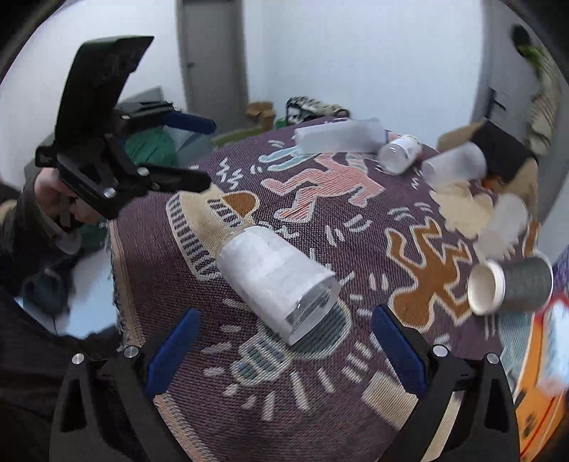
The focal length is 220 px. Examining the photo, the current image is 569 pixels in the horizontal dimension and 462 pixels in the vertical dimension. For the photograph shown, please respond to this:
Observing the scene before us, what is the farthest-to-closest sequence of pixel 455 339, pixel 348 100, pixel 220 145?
pixel 220 145 → pixel 348 100 → pixel 455 339

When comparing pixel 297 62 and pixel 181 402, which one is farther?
pixel 297 62

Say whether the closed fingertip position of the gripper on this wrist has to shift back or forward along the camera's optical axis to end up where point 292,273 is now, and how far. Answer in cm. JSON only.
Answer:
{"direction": "forward", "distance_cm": 2.9}

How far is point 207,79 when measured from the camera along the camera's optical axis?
1.873 metres

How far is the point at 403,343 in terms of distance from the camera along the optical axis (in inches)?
2.95

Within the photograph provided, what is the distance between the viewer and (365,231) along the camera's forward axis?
27.3 centimetres

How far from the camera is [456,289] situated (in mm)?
206

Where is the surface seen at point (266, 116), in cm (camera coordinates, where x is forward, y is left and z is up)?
(233.9, 21.6, 155.0)

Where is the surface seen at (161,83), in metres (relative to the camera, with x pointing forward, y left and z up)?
(1.531, 1.263, 1.655)

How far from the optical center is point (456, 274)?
0.721ft

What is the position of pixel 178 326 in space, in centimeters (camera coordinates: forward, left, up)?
(8.7, 4.8, -3.8)

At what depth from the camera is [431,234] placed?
270 millimetres

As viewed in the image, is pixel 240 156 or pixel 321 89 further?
pixel 321 89

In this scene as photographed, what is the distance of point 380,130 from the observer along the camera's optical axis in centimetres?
38.5

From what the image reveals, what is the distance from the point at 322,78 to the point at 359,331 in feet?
7.241

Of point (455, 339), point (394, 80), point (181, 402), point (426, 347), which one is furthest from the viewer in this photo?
point (394, 80)

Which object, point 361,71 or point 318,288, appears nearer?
point 318,288

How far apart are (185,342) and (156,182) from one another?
96 mm

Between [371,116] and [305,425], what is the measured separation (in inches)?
79.42

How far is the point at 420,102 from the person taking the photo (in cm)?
113.8

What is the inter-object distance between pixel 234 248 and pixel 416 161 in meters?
0.456

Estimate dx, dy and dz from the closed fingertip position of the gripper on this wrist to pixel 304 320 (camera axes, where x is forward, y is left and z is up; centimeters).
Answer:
(3.0, -1.5, -2.2)

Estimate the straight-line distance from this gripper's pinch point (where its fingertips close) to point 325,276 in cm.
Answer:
4.2

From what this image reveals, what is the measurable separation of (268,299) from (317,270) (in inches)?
1.66

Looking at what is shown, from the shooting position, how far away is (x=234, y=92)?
2.205 m

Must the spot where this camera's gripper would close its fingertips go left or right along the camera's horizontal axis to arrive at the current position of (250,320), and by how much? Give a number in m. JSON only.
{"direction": "left", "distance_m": 0.033}

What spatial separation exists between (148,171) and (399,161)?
0.403m
